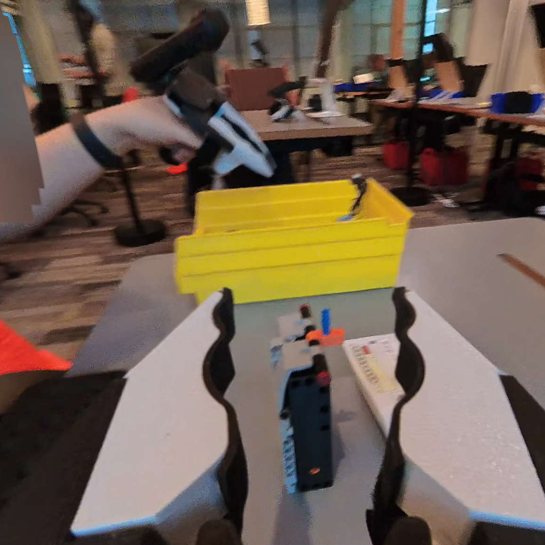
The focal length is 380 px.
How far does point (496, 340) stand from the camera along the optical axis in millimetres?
374

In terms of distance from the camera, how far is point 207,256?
0.468 metres

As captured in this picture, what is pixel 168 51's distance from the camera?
0.470 meters

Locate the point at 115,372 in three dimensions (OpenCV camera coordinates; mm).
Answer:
(-145, 100, 371)

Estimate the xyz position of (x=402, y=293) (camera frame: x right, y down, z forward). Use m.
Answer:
(0.045, 0.008, 0.122)

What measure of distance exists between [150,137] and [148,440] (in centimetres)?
50.2

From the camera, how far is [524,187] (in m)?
2.956

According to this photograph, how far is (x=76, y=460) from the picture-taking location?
72 millimetres

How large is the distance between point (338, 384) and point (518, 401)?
0.283 metres

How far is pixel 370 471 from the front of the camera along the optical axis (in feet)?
0.836

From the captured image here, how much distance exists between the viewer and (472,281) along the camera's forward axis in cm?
49.9

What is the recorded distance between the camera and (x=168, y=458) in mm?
70

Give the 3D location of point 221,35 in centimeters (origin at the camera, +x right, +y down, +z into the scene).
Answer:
(-4.8, -24.5, 45.4)

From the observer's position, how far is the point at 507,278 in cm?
49.3
